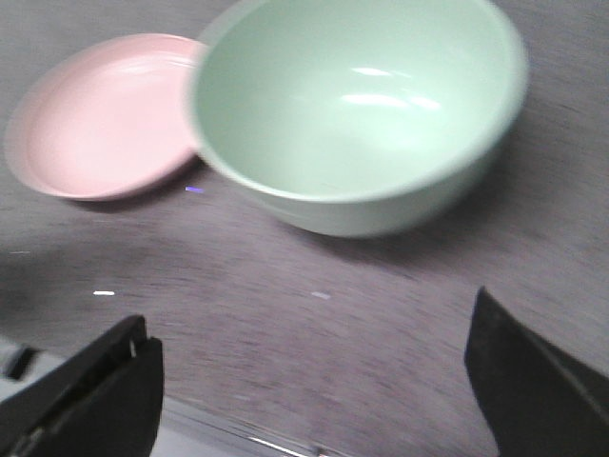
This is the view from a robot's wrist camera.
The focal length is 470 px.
> Is the bowl seen at (354,114) on the gripper's right or left side?
right
> Please estimate how far the bowl seen at (354,114) lies ahead of the gripper tips along its pointing axis. Report lengths in mm.
272 millimeters
